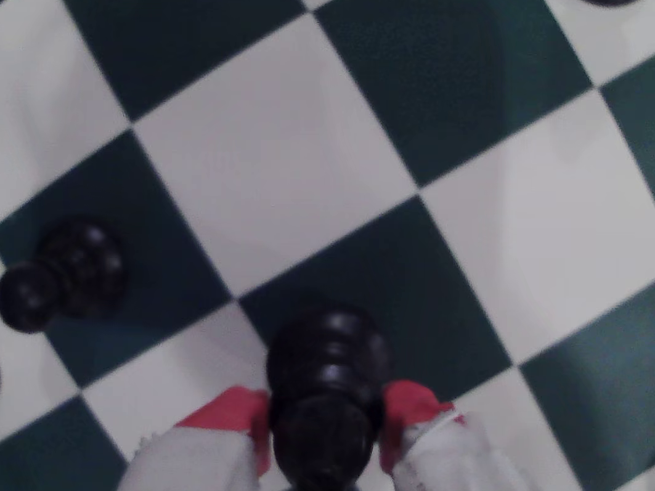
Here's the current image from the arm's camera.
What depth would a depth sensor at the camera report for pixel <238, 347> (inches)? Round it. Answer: 5
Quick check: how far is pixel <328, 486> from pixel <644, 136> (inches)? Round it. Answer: 3
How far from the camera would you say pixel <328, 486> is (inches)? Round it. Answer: 4
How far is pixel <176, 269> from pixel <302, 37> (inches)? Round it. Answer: 2
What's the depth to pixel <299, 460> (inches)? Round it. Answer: 4
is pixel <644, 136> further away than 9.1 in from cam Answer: nope
